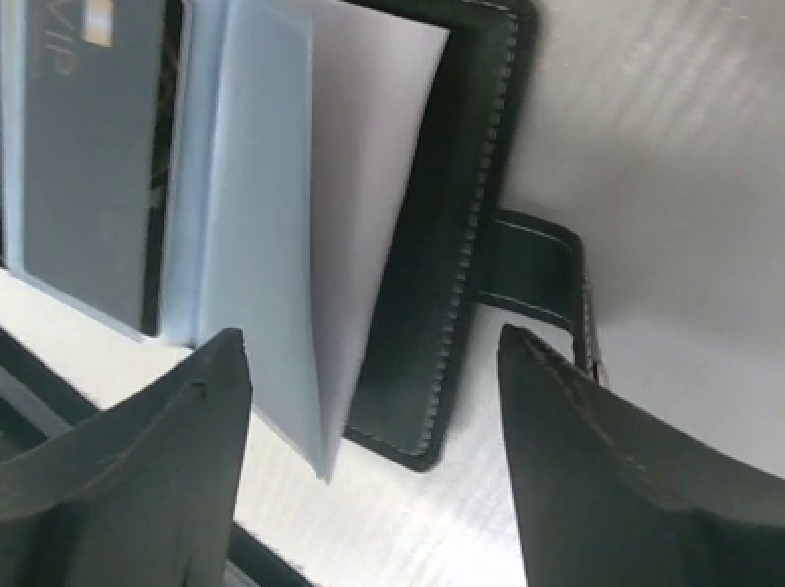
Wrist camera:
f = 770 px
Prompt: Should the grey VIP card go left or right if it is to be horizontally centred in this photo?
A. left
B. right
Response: B

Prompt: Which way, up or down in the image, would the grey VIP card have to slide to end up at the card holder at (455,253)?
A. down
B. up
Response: A

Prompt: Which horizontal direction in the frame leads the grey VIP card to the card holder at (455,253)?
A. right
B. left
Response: A

